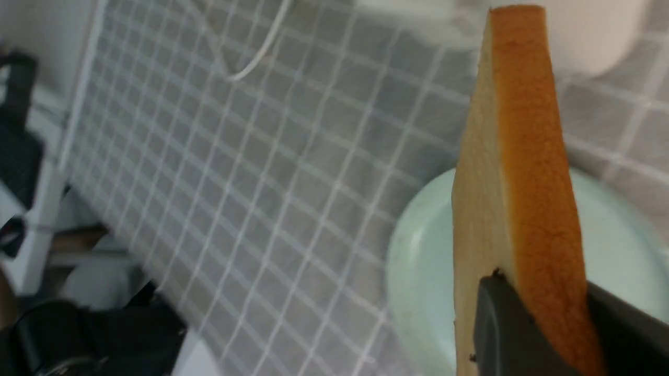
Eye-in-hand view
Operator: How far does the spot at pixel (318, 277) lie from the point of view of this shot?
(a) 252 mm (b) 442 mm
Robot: b
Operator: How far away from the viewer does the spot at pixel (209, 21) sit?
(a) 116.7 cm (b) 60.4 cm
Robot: b
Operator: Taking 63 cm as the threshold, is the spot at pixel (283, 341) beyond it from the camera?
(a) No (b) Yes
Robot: a
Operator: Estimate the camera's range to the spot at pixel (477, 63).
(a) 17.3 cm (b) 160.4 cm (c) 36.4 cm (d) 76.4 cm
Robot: c
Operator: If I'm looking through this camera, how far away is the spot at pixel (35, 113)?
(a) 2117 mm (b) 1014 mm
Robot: b
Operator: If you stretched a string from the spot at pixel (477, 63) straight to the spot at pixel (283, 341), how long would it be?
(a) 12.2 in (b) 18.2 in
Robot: a
